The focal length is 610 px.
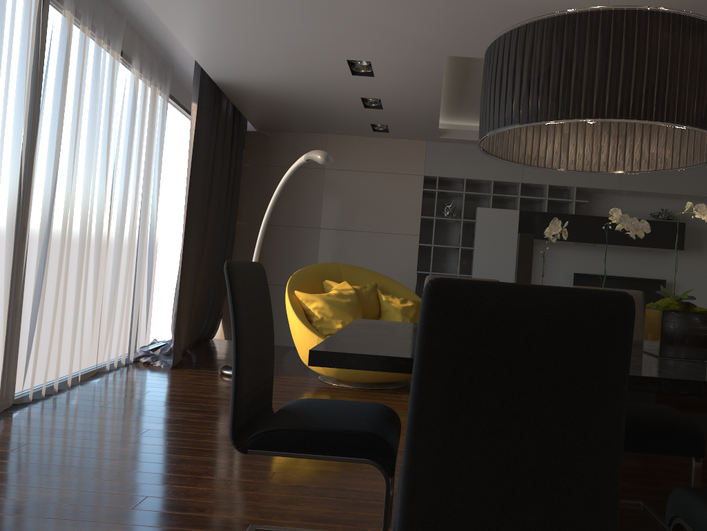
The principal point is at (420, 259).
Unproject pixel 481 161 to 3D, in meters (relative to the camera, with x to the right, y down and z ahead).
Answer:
(0.71, -1.14, 7.05)

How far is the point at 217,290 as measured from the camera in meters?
6.72

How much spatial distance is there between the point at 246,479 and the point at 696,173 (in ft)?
20.3

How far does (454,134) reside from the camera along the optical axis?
22.4 ft

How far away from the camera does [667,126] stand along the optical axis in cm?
166

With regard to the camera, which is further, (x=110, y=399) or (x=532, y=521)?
(x=110, y=399)

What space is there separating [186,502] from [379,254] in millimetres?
4778

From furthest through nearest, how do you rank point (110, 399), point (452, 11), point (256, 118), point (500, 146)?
point (256, 118) > point (110, 399) > point (452, 11) > point (500, 146)

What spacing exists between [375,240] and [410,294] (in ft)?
4.37

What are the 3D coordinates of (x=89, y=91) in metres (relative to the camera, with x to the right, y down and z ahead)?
(-2.24, -1.14, 4.11)

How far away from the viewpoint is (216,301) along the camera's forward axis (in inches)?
266

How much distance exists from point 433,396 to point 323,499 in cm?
169

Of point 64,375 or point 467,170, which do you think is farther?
point 467,170

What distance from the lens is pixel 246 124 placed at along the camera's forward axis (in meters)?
7.24

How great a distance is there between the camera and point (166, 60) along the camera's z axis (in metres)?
5.43

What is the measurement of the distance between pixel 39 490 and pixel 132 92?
3343 millimetres

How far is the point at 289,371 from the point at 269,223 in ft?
7.59

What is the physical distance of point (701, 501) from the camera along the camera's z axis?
4.65 feet

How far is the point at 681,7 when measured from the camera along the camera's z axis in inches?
129

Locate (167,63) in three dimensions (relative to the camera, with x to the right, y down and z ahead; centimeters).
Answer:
(-230, -178, 553)

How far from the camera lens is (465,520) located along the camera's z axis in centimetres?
109

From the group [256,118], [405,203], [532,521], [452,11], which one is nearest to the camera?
[532,521]

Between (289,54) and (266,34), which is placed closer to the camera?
(266,34)
